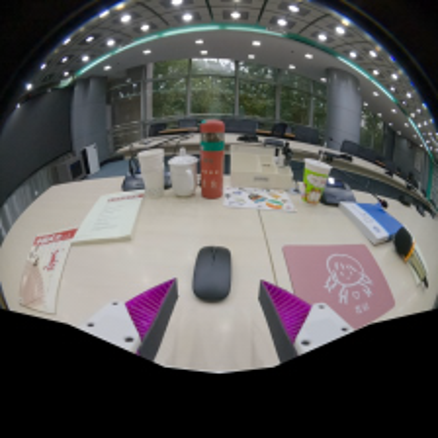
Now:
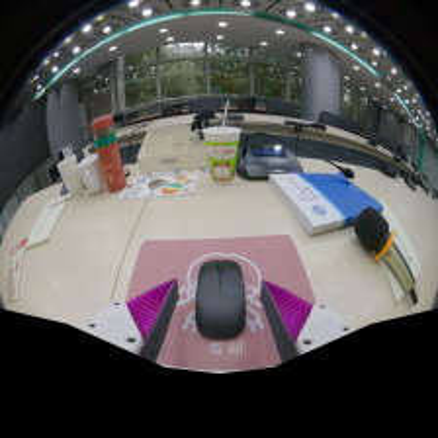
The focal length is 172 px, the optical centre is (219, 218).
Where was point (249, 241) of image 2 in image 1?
[348, 247]
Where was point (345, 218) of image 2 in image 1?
[388, 234]
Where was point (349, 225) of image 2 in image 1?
[390, 240]
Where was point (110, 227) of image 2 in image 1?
[235, 232]
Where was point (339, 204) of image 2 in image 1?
[384, 226]
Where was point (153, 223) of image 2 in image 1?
[279, 232]
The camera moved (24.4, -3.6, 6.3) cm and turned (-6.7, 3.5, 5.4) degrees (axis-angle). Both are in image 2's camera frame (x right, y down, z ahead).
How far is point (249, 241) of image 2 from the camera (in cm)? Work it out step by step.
Same point in image 1: (348, 247)
Lens distortion: too large to triangulate
Estimated depth ~ 27.6 cm
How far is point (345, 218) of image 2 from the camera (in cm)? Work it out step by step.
Same point in image 1: (388, 234)
Lens distortion: too large to triangulate
Estimated depth ~ 27.4 cm
